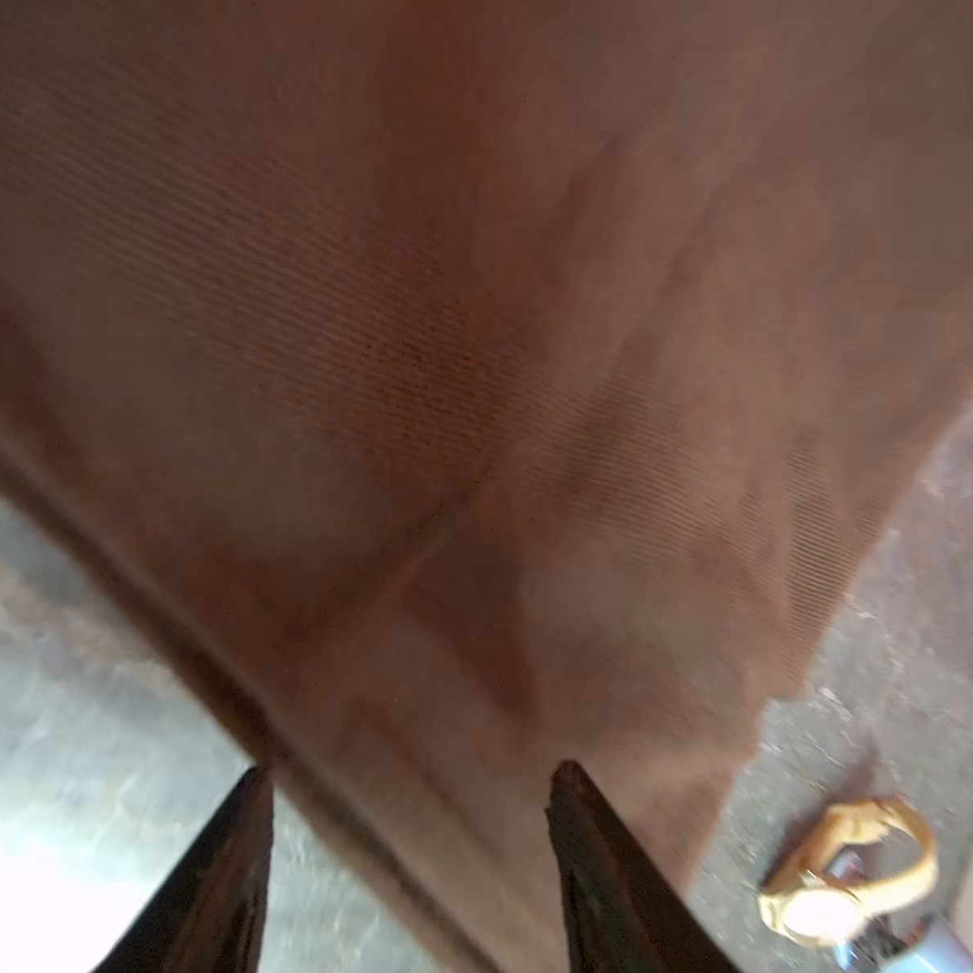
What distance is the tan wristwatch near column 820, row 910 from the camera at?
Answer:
Around 21.7 centimetres
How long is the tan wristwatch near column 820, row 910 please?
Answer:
Around 7.9 centimetres
